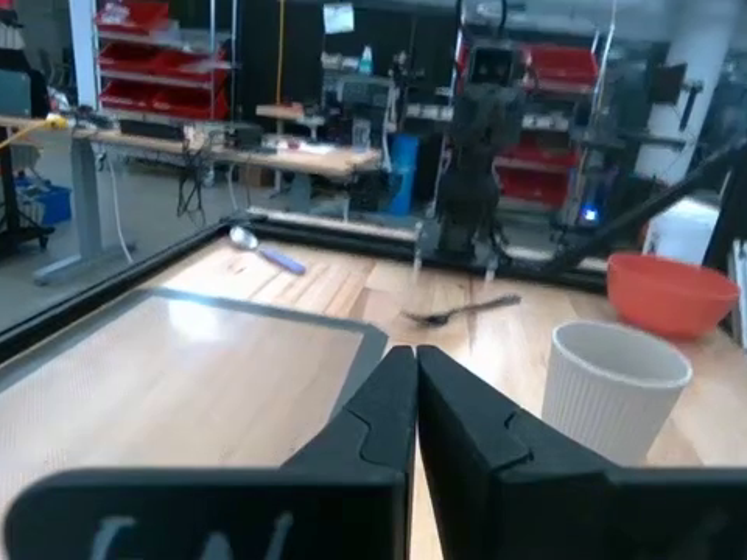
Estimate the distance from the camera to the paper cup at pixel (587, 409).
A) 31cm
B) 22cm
A

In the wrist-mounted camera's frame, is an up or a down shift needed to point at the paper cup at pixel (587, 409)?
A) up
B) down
B

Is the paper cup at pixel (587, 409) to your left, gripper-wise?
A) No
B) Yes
A

